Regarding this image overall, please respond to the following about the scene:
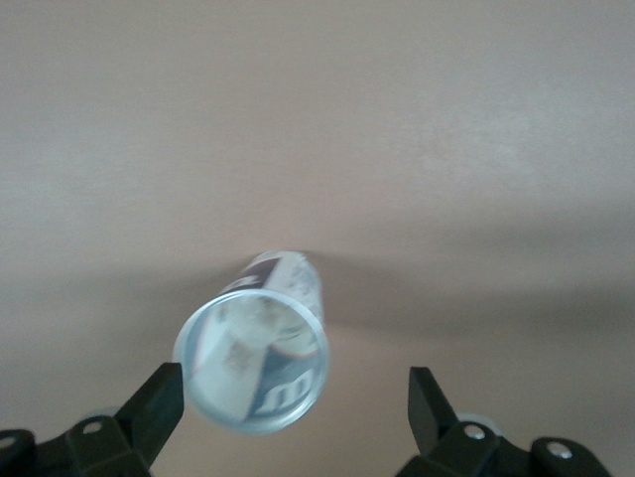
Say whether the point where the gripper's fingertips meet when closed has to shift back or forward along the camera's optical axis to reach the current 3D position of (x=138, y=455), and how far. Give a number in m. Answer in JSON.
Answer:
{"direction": "back", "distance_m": 0.076}

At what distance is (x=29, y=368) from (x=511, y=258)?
1.723 ft

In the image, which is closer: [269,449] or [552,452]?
[552,452]

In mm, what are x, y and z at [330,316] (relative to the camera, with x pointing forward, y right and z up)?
(407, 11, -78)

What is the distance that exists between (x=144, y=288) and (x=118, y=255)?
0.140 feet

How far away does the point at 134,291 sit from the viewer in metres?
0.400

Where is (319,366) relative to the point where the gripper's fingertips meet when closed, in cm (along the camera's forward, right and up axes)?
(4.4, 1.0, -0.5)

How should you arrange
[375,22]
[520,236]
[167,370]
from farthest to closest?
[520,236]
[375,22]
[167,370]

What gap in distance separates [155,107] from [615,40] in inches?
18.42

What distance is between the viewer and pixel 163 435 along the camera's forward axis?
0.432 ft

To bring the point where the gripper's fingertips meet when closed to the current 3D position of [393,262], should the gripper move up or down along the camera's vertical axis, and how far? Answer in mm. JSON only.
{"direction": "up", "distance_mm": 41}

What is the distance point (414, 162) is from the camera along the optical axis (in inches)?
15.49

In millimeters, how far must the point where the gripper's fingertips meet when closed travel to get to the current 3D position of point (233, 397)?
66

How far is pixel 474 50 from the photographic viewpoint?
0.383 meters

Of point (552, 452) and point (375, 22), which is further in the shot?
point (375, 22)

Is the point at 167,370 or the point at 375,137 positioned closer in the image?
the point at 167,370

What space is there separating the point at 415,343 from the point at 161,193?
0.308 m

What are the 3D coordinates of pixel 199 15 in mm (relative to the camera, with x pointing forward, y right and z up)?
(375, -119, 223)

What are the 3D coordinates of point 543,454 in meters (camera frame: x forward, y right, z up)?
(0.094, 0.055, -0.052)

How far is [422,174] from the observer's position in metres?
0.395

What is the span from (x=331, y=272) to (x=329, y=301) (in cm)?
3.1

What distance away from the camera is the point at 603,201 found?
40.2 centimetres

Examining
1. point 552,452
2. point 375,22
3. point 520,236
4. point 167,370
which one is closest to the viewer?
point 552,452

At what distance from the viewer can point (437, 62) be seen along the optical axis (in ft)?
1.260

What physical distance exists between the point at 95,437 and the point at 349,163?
332 mm

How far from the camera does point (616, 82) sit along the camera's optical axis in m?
0.390

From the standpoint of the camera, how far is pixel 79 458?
0.308 feet
